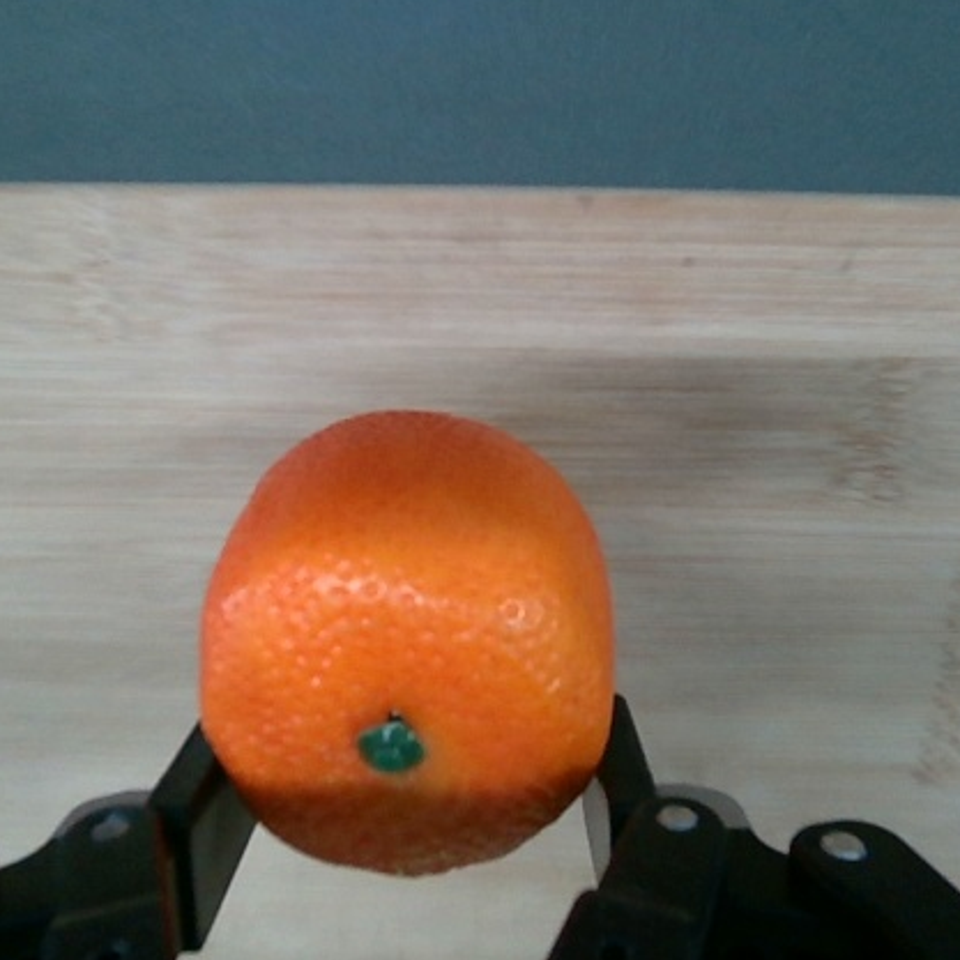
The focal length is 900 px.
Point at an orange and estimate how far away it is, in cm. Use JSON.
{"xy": [406, 648], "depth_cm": 11.7}
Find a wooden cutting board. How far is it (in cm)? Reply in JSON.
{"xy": [825, 413], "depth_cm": 20.8}
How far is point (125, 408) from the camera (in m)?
0.21
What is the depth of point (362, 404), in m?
0.21
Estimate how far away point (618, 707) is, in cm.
15.0
